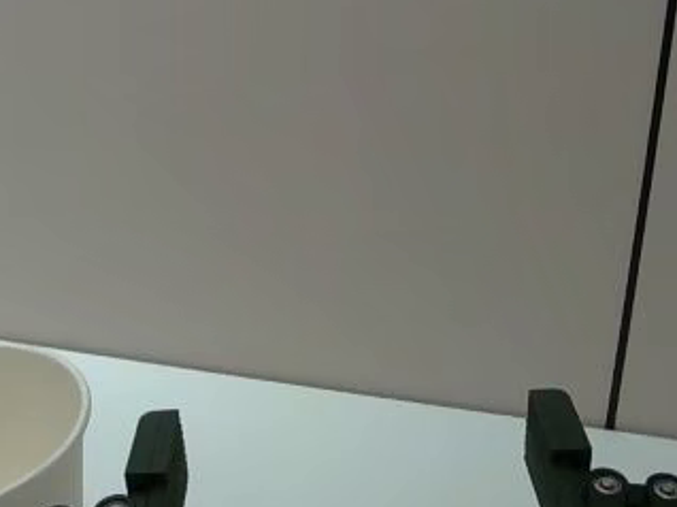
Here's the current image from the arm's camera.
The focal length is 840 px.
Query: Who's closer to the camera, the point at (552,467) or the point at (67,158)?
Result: Looks like the point at (552,467).
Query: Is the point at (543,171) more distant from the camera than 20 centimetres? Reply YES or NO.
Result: YES
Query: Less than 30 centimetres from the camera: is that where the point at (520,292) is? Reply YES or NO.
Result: NO
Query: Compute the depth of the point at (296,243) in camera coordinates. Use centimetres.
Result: The point at (296,243) sits about 43.9 centimetres away.
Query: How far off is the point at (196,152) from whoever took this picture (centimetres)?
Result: 43.1 centimetres or so.
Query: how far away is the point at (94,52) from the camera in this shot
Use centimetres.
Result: Roughly 42.1 centimetres.
